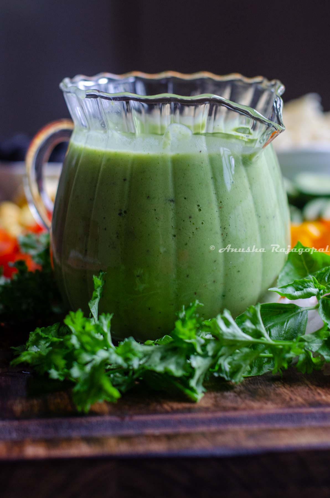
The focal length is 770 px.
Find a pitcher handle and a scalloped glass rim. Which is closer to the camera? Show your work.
Pitcher handle: pixel (37, 167), depth ≈ 45.6 cm
Scalloped glass rim: pixel (179, 98), depth ≈ 33.9 cm
Compare the depths: 33.9 < 45.6
Answer: scalloped glass rim
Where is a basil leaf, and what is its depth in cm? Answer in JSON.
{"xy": [298, 289], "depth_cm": 34.7}
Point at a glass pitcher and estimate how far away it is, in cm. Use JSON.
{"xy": [164, 195], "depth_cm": 34.5}
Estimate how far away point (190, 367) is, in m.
0.32
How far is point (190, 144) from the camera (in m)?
0.35
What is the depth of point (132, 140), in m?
0.35
